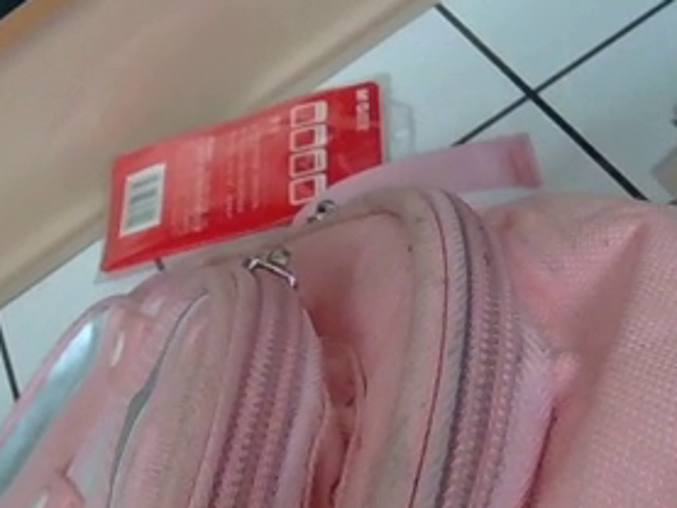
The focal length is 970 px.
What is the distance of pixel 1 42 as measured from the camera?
0.50 m

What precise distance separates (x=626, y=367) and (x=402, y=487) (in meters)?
0.03

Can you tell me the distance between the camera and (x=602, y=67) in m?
0.47

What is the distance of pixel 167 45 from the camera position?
0.54m

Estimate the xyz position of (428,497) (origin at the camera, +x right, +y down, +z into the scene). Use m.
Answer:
(0.011, 0.030, 0.115)

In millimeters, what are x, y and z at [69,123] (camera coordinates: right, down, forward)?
(-147, -70, 540)

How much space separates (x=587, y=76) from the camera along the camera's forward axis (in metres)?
0.47

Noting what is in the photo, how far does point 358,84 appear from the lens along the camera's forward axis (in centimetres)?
51.8

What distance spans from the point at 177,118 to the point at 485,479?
18.62 inches

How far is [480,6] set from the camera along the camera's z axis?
0.53m

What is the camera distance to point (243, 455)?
0.436 ft

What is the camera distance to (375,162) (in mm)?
484

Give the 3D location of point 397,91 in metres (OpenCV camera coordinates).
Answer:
(0.030, -0.082, 0.515)

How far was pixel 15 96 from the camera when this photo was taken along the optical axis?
0.52 meters

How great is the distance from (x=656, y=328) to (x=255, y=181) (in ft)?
1.28

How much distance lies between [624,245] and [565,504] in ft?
0.13
